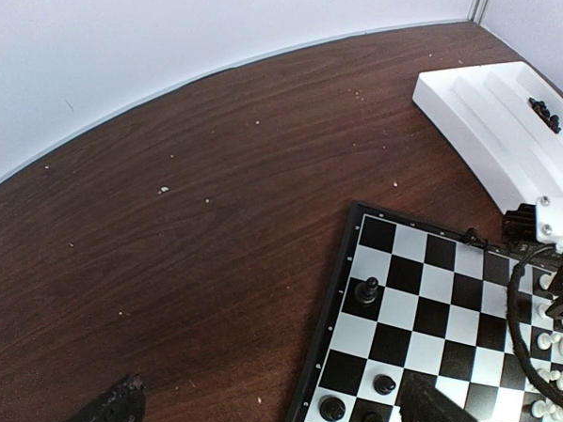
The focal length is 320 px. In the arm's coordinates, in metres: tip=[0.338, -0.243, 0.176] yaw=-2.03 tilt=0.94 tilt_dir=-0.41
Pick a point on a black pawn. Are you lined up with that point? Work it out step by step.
Black pawn: at (331, 408)
Going straight down, the gripper lands at: (286, 395)
Error right in the image ≈ 0.033 m
Error up in the image ≈ -0.011 m
Image right, in the arm's axes = (cos(yaw), sin(yaw)) = (cos(-2.03), sin(-2.03)) = (-0.443, -0.896)
Image up, in the arm's axes = (-sin(yaw), cos(yaw)) = (0.896, -0.443)
Move = error right × image right + error up × image up = 0.033 × (-0.443, -0.896) + (-0.011) × (0.896, -0.443) = (-0.024, -0.025) m
New position = tip + move = (0.338, -0.243) + (-0.024, -0.025) = (0.314, -0.268) m
Length of the move = √((-0.024)² + (-0.025)²) = 0.035 m
Lined up (within 0.02 m)? 0.035 ≥ 0.02, so no
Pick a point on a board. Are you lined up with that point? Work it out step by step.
Board: at (434, 323)
Going straight down, the gripper lands at: (286, 395)
Error right in the image ≈ 0.126 m
Error up in the image ≈ 0.050 m
Image right, in the arm's axes = (cos(yaw), sin(yaw)) = (cos(-2.03), sin(-2.03)) = (-0.443, -0.896)
Image up, in the arm's axes = (-sin(yaw), cos(yaw)) = (0.896, -0.443)
Move = error right × image right + error up × image up = 0.126 × (-0.443, -0.896) + 0.050 × (0.896, -0.443) = (-0.011, -0.135) m
New position = tip + move = (0.338, -0.243) + (-0.011, -0.135) = (0.327, -0.378) m
Length of the move = √((-0.011)² + (-0.135)²) = 0.135 m
Lined up (within 0.02 m)? 0.135 ≥ 0.02, so no
